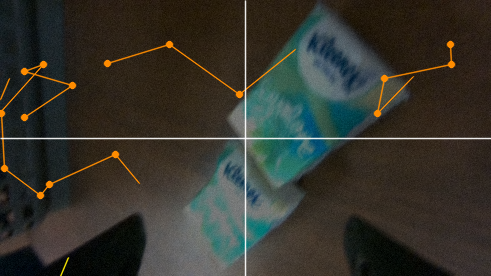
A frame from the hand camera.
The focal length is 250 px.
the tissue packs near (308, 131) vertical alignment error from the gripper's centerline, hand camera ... 1 in up
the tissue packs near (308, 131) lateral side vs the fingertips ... right
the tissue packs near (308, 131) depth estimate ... 4 in
